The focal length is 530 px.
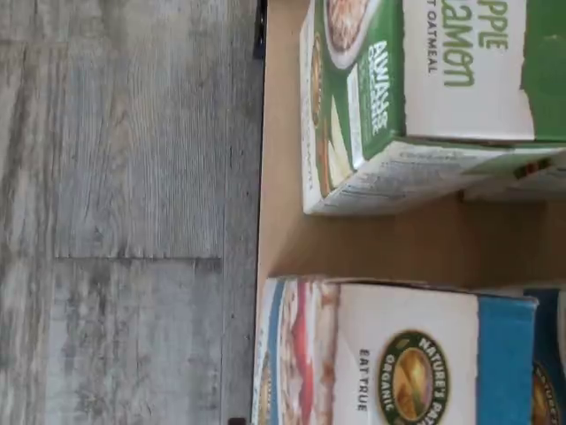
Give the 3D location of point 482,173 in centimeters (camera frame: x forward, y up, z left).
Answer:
(21.3, 2.0, -7.6)

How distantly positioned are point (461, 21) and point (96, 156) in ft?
1.112

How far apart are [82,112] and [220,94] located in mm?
113

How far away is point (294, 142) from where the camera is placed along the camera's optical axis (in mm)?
364

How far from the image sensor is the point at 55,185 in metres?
0.429

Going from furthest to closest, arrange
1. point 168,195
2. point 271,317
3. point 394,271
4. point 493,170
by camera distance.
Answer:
point 168,195 → point 394,271 → point 271,317 → point 493,170

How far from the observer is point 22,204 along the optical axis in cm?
42.6

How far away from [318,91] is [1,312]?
307 mm

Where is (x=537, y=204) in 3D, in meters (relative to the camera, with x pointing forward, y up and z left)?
(0.374, 0.013, -0.172)

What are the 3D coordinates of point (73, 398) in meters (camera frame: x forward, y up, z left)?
(0.410, -0.134, 0.165)

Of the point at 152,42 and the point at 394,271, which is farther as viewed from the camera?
the point at 152,42

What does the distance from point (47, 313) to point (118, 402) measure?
8.8 centimetres

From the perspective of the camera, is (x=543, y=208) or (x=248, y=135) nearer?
(x=543, y=208)

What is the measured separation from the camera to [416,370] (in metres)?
0.153

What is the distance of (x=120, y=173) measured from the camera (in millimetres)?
434

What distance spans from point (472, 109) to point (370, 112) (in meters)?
0.033

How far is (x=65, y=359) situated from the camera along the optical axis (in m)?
0.413

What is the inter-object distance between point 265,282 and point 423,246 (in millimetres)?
110

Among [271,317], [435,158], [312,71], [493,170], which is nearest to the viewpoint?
[435,158]

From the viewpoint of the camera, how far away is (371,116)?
0.592 ft

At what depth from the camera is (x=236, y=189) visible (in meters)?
0.439

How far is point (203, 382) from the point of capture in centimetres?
41.9

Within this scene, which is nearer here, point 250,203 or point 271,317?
point 271,317
